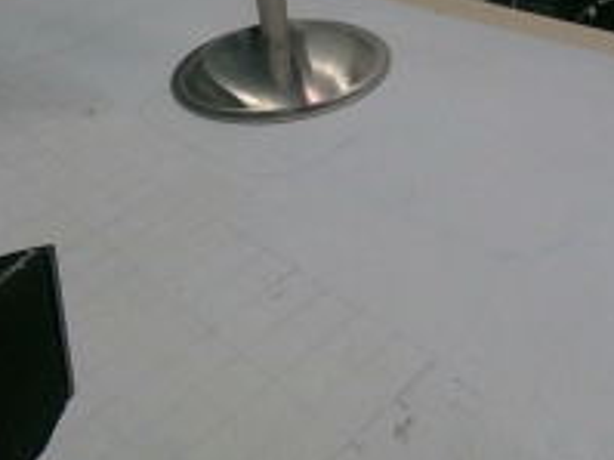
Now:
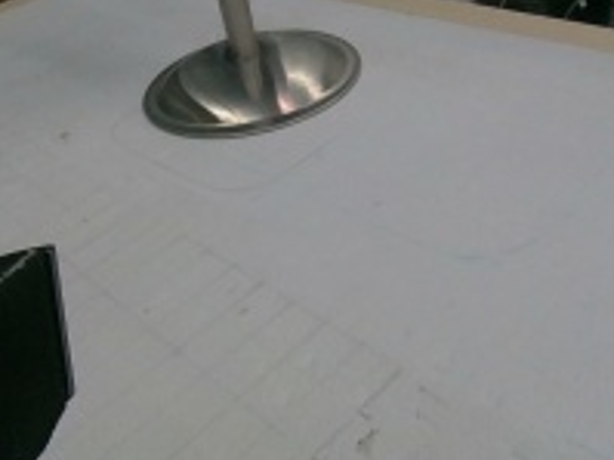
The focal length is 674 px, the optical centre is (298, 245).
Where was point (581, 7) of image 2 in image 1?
[590, 16]
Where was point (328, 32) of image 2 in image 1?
[357, 24]
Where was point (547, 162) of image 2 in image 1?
[578, 165]
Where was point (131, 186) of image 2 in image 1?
[160, 166]
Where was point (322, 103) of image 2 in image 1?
[353, 94]
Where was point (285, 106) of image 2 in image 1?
[312, 96]
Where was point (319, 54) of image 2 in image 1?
[348, 46]
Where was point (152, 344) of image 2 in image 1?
[186, 323]
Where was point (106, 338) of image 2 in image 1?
[139, 314]
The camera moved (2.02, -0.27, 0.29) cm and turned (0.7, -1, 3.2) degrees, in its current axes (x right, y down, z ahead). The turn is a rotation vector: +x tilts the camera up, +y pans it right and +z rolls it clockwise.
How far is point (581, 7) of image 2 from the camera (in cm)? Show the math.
In image 1: (590, 16)
Lens distortion: small
Without the rotation = (590, 16) rotated by (-0.7, 1, -3.2) degrees = (590, 7)
Parallax in x = 590 - 581 = 9 px, too small to triangulate
Depth by eye ≈ 164.7 cm
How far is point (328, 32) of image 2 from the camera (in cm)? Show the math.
In image 1: (357, 24)
Lens distortion: small
Without the rotation = (357, 24) rotated by (-0.7, 1, -3.2) degrees = (356, 29)
Parallax in x = 356 - 328 = 28 px
Pixels from centre = 356 - 298 = 58 px
Depth = (focal length * move right - pixels from centre * move ahead) / parallax = (674 * 2.02 - 58 * 0.29) / 28 = (1361.48 - 16.82) / 28 = 1344.66 / 28 = 48.0 cm
